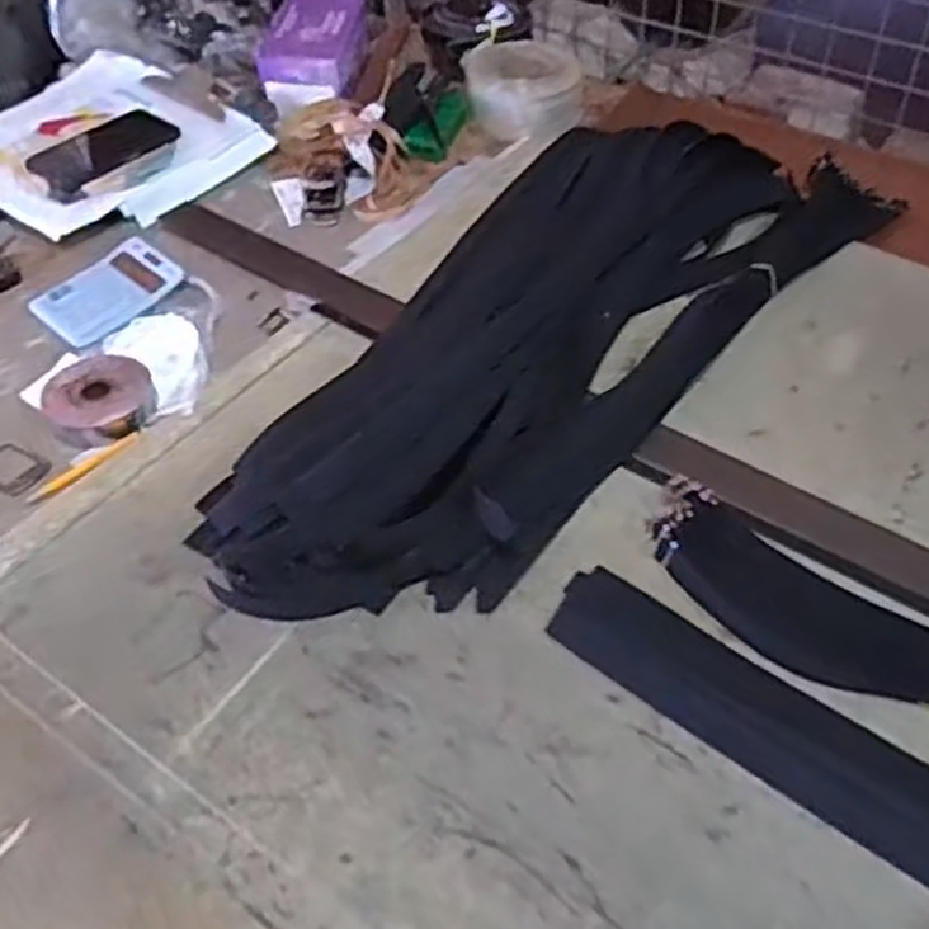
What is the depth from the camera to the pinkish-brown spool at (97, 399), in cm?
90.7
